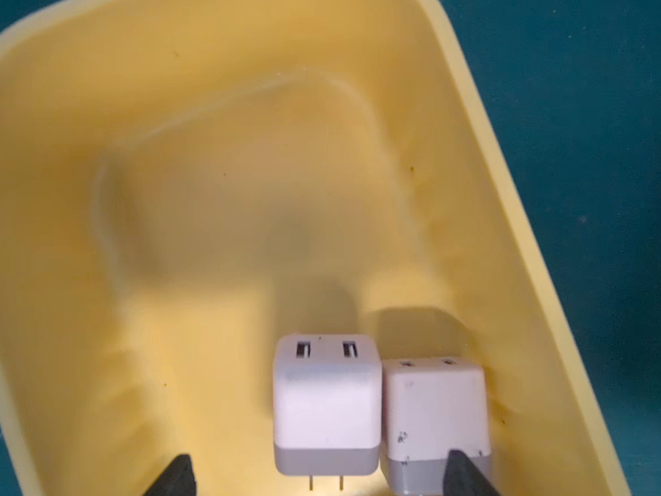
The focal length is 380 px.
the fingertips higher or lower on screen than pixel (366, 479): higher
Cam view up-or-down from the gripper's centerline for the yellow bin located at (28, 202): up
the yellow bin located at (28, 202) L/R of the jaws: left
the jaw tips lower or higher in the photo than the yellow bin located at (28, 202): lower
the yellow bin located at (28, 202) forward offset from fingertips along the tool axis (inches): 2.5
